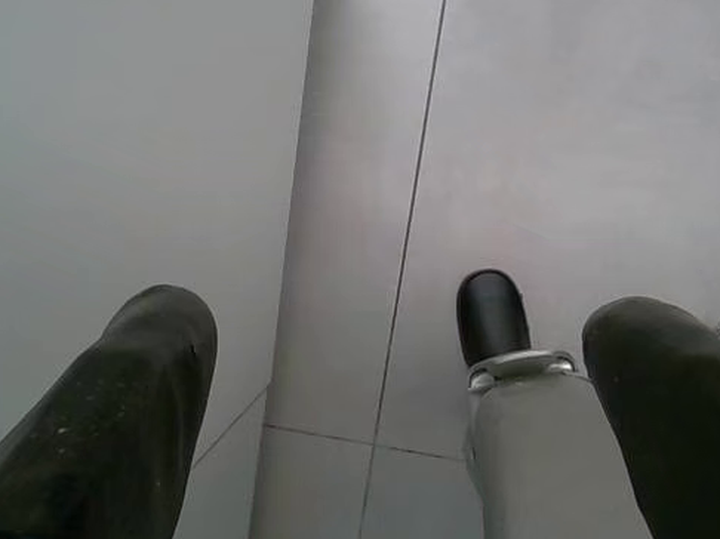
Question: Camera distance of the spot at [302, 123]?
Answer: about 25.9in

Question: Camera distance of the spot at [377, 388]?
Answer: about 26.8in

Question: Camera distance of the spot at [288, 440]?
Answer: about 27.6in

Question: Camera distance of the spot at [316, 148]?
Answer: about 25.9in

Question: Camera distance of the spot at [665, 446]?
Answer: about 3.1in

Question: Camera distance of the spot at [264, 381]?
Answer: about 26.6in

